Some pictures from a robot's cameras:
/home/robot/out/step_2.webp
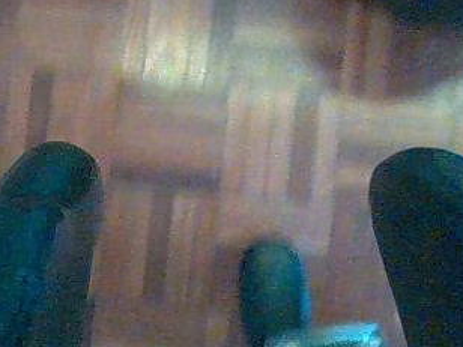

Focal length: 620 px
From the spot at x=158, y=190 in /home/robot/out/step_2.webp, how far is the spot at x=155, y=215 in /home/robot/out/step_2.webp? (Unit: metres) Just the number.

0.028

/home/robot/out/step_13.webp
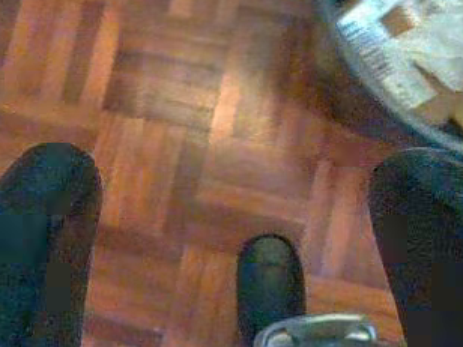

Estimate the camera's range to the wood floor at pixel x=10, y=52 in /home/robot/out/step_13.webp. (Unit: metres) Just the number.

0.666

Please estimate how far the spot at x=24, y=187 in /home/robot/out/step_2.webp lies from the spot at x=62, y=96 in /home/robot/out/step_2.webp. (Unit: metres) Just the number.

0.614

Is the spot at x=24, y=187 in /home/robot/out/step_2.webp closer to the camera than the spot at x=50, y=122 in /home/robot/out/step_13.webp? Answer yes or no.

yes

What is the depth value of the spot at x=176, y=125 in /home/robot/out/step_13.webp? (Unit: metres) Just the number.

0.660

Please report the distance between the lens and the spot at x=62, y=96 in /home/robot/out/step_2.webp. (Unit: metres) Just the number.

0.666

